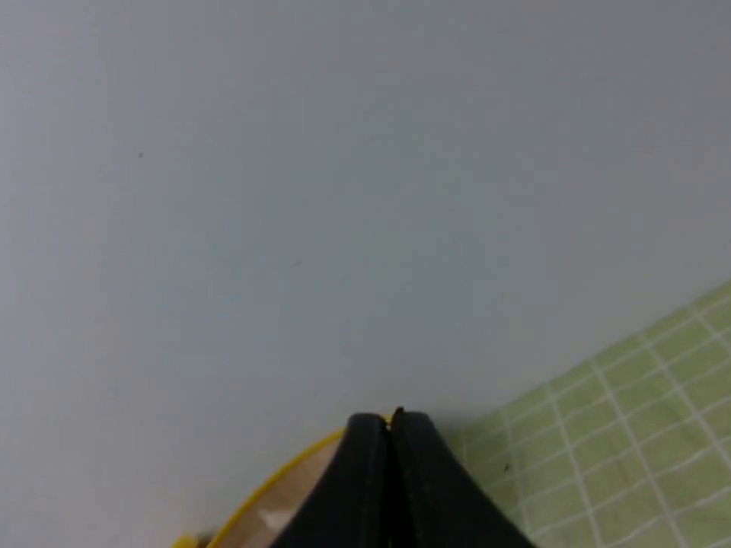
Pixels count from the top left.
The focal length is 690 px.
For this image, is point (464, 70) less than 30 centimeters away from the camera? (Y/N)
N.
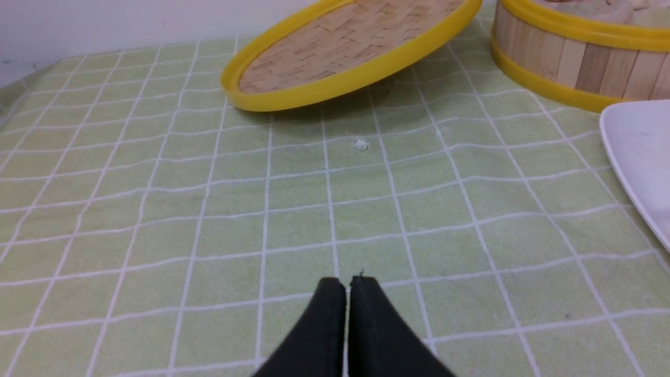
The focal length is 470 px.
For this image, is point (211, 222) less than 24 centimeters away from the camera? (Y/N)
N.
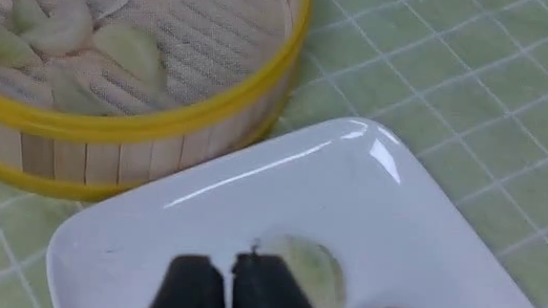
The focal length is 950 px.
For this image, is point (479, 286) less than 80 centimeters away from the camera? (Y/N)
Y.
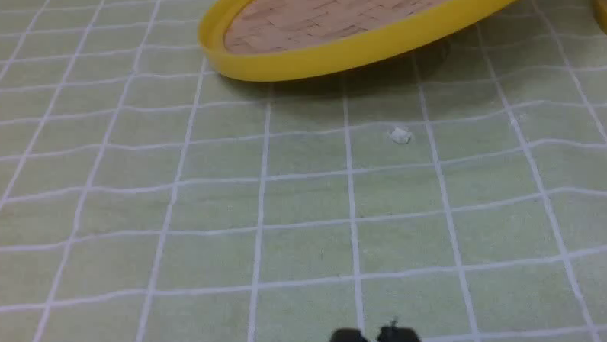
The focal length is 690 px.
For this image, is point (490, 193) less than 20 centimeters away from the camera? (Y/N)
N.
